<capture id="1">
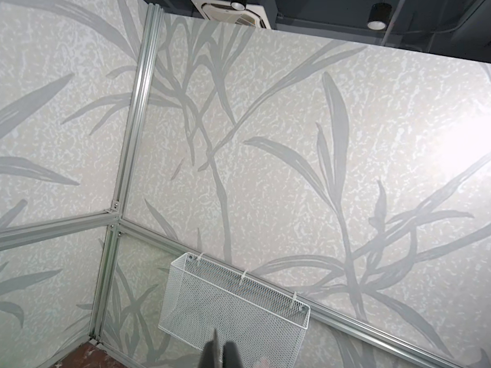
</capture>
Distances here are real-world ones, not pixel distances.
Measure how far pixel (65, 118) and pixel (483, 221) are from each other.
~90.8 centimetres
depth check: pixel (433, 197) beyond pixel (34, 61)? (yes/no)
yes
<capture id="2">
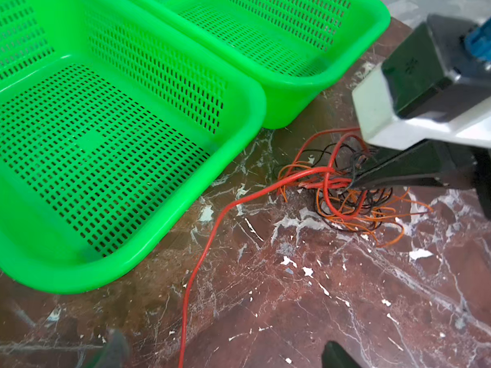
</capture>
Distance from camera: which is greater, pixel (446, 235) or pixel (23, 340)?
pixel (446, 235)
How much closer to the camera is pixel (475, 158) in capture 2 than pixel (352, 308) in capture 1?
48.1 centimetres
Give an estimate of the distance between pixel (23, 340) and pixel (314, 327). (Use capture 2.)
~26.6 centimetres
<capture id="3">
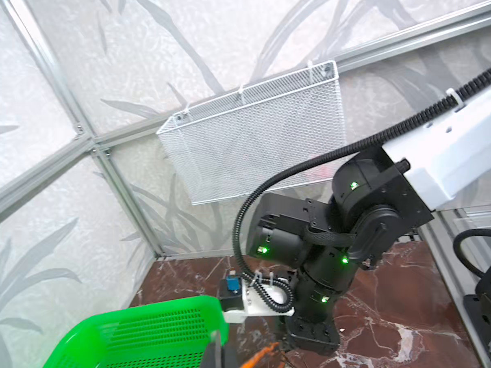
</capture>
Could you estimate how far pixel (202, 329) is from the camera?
~52.7 centimetres
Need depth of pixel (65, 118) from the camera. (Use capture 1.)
~58.6 centimetres
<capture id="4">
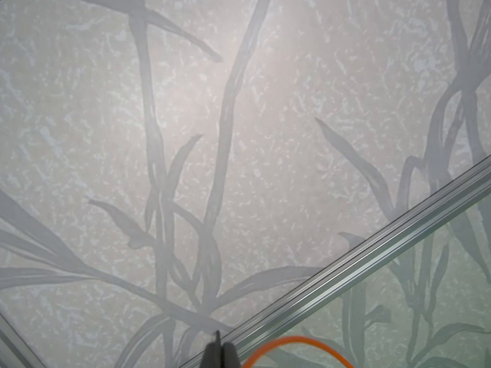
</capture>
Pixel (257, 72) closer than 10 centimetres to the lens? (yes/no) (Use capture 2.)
no
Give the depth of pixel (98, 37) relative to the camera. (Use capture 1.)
~61.4 centimetres
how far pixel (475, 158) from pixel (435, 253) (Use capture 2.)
~18.2 centimetres
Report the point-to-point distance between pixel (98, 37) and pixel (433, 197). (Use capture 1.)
~80.7 centimetres
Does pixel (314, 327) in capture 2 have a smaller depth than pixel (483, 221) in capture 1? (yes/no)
yes
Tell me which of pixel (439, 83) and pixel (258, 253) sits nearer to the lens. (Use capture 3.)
pixel (258, 253)
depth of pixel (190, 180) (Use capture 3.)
~59.9 centimetres
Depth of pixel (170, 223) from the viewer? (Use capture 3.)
~82.8 centimetres
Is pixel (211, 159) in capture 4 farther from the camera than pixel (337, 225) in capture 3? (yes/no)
yes
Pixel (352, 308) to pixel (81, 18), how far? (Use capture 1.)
~85.3 centimetres
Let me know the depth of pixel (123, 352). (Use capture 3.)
~55.8 centimetres
